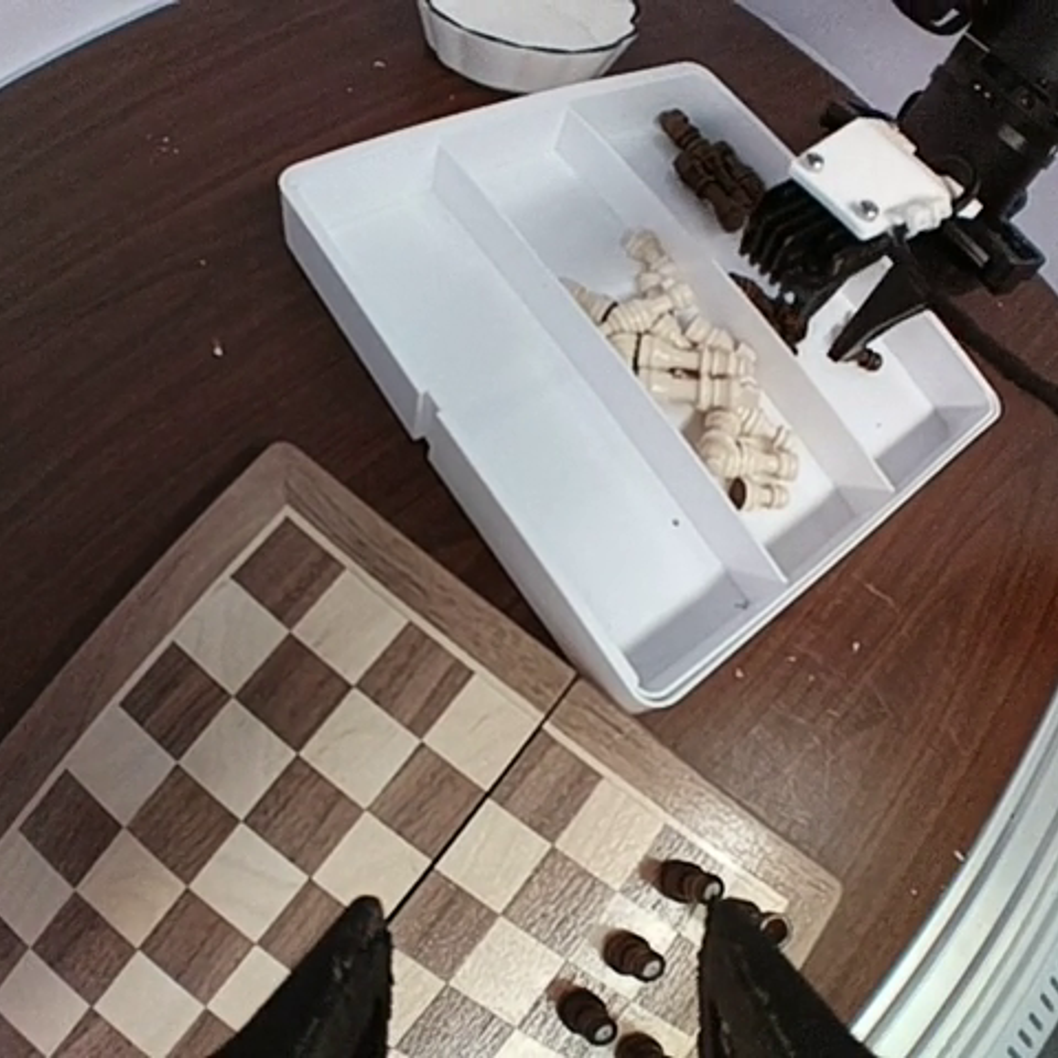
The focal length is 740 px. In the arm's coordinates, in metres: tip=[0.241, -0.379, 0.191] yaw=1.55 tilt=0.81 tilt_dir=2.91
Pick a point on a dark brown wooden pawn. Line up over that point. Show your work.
Dark brown wooden pawn: pixel (631, 957)
Spot straight below the gripper: (448, 864)
Offset right in the image ~ 0.060 m
Offset up in the image ~ -0.032 m
Image right, in the arm's axes = (cos(yaw), sin(yaw)) = (cos(1.55), sin(1.55)) = (0.021, 1.000)
Image up, in the arm's axes = (-sin(yaw), cos(yaw)) = (-1.000, 0.021)
Move = offset right * image right + offset up * image up = 0.060 * (0.021, 1.000) + (-0.032) * (-1.000, 0.021) = (0.033, 0.059) m
Target = tip + move = (0.241, -0.379) + (0.033, 0.059) = (0.274, -0.320) m
Length of the move = sqrt(0.033**2 + 0.059**2) = 0.068 m
Lined up before the move (within 0.02 m)? 0.068 >= 0.02, so no
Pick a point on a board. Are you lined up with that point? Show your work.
Board: pixel (303, 726)
Spot straight below the gripper: (448, 864)
Offset right in the image ~ -0.051 m
Offset up in the image ~ 0.044 m
Image right, in the arm's axes = (cos(yaw), sin(yaw)) = (cos(1.55), sin(1.55)) = (0.021, 1.000)
Image up, in the arm's axes = (-sin(yaw), cos(yaw)) = (-1.000, 0.021)
Move = offset right * image right + offset up * image up = -0.051 * (0.021, 1.000) + 0.044 * (-1.000, 0.021) = (-0.045, -0.050) m
Target = tip + move = (0.241, -0.379) + (-0.045, -0.050) = (0.196, -0.429) m
Length of the move = sqrt((-0.045)**2 + (-0.050)**2) = 0.067 m
Lined up (within 0.02 m)? 0.067 >= 0.02, so no
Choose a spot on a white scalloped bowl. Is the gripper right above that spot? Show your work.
White scalloped bowl: pixel (512, 45)
Spot straight below the gripper: (448, 864)
Offset right in the image ~ 0.008 m
Offset up in the image ~ 0.398 m
Image right, in the arm's axes = (cos(yaw), sin(yaw)) = (cos(1.55), sin(1.55)) = (0.021, 1.000)
Image up, in the arm's axes = (-sin(yaw), cos(yaw)) = (-1.000, 0.021)
Move = offset right * image right + offset up * image up = 0.008 * (0.021, 1.000) + 0.398 * (-1.000, 0.021) = (-0.398, 0.016) m
Target = tip + move = (0.241, -0.379) + (-0.398, 0.016) = (-0.157, -0.363) m
Length of the move = sqrt((-0.398)**2 + 0.016**2) = 0.398 m
Lined up (within 0.02 m)? 0.398 >= 0.02, so no
